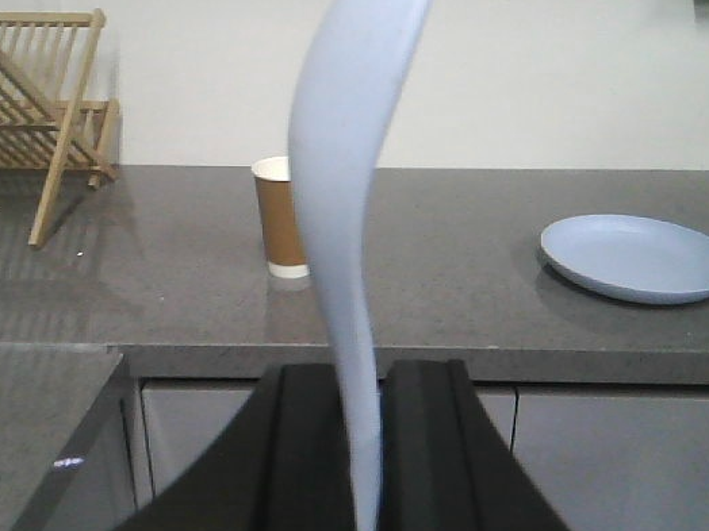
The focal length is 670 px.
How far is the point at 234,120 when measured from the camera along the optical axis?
118.9 centimetres

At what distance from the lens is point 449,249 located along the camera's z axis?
2.917 feet

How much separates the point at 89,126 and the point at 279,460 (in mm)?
1168

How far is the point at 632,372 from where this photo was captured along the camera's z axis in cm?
68.2

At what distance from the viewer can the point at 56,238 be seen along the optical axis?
0.914 metres

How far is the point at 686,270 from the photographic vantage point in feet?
2.668

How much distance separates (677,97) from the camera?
114.7cm

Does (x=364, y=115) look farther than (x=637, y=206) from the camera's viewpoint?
No

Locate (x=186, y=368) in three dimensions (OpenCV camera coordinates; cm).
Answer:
(-17.2, 10.5, 69.4)

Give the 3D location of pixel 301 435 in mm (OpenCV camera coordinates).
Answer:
(-8, 24, 97)

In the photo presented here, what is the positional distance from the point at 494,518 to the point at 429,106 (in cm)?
113.7

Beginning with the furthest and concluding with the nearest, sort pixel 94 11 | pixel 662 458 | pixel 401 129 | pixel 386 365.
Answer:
pixel 401 129 → pixel 94 11 → pixel 662 458 → pixel 386 365

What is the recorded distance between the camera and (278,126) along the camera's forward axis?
1187 mm

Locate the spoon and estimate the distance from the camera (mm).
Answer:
(342, 214), 96 mm

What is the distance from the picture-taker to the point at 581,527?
0.775 meters

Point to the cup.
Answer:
(278,214)

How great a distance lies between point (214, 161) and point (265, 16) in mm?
275

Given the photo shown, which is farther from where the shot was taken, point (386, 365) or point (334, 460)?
point (386, 365)

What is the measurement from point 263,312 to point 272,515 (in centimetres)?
65.9
